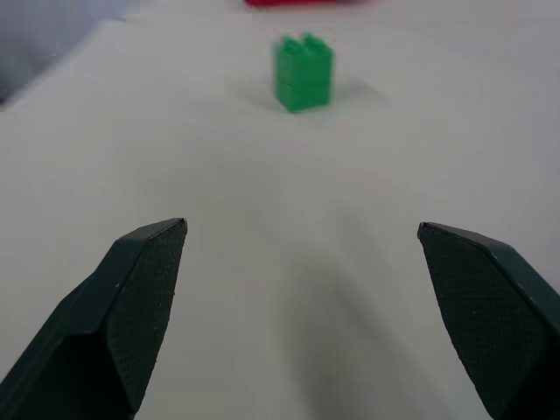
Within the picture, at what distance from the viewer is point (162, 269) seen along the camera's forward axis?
82 mm

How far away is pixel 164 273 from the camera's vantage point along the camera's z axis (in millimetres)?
83

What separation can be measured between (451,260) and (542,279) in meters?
0.021

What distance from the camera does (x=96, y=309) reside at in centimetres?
5.8

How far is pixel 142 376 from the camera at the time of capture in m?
0.069

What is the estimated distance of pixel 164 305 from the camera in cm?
8.3

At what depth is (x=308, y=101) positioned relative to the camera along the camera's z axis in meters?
0.258

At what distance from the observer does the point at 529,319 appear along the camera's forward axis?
2.37 inches

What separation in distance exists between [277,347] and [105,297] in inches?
3.07

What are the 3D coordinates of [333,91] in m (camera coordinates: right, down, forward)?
(0.044, -0.098, 0.279)

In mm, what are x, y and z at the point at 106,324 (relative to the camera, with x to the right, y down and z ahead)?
(-29, 19, 57)

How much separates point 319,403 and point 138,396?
0.065m

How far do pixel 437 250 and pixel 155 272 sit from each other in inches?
2.84

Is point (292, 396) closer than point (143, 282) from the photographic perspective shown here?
No

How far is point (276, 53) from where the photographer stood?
257 mm

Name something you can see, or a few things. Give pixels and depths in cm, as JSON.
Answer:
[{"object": "green cube", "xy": [304, 72], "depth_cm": 24.4}]

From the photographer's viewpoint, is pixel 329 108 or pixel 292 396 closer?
pixel 292 396

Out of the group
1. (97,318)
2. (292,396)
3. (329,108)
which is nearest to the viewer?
(97,318)
